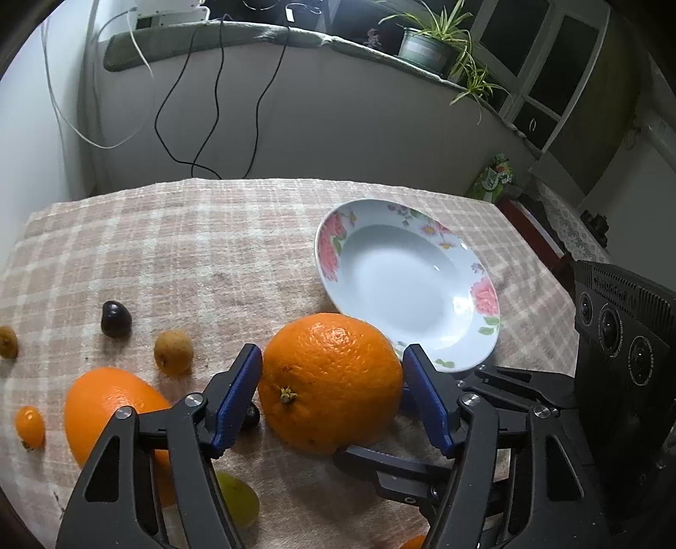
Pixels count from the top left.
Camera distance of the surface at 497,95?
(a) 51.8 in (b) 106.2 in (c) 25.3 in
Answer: a
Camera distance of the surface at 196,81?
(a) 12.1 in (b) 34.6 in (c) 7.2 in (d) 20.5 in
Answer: a
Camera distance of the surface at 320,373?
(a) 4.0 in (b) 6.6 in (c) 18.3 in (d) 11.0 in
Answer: a
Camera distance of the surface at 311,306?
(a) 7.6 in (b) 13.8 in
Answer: a
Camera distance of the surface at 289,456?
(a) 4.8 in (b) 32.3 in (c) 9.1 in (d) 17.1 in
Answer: a
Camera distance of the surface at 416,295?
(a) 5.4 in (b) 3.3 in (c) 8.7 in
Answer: c
